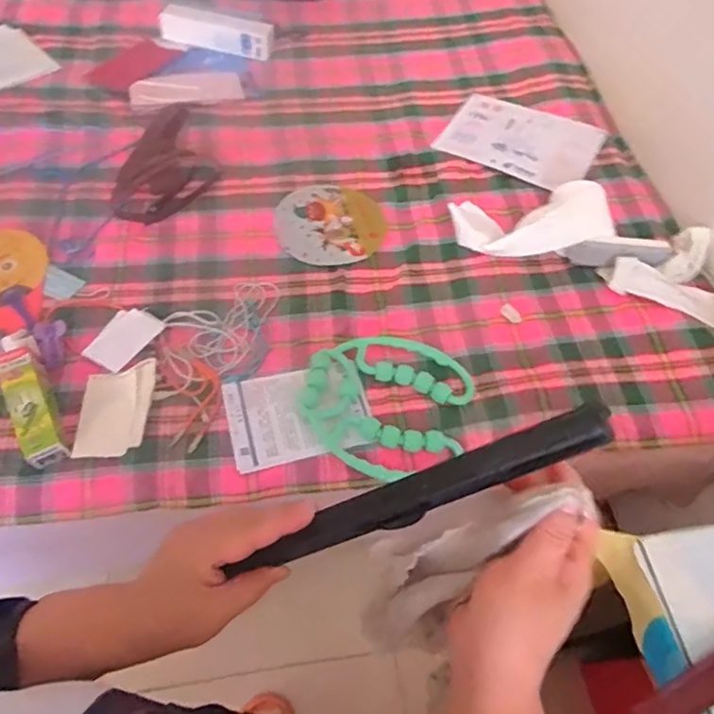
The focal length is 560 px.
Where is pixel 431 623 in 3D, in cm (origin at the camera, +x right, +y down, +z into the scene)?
(5.5, 19.9, 41.5)

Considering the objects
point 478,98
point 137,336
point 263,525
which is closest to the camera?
point 263,525

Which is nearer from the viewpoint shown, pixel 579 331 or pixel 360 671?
pixel 579 331

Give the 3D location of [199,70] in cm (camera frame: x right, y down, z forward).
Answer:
(-36.8, -67.1, 129.9)

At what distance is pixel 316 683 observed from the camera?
1169 millimetres

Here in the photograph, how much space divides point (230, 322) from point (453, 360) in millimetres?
379

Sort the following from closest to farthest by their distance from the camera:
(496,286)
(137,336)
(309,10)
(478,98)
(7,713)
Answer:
(7,713), (137,336), (496,286), (478,98), (309,10)

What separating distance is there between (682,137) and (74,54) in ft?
4.858

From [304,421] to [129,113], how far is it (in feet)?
2.725

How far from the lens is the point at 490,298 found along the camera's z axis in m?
1.002

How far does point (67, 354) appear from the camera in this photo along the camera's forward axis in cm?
86.9

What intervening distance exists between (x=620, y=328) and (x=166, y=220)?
2.757 ft

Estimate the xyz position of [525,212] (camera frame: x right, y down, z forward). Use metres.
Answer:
(0.333, -0.285, 1.097)

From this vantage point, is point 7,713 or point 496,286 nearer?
point 7,713

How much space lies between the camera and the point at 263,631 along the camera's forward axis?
1.215 m

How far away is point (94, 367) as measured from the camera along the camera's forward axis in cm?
86.1

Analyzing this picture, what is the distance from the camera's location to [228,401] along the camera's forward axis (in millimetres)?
852

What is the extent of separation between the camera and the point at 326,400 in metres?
0.850

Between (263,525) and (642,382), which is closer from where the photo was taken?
(263,525)

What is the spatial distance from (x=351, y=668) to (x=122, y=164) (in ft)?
3.750

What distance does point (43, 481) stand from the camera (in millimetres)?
771

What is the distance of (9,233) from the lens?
3.316ft

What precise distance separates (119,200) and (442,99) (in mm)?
749
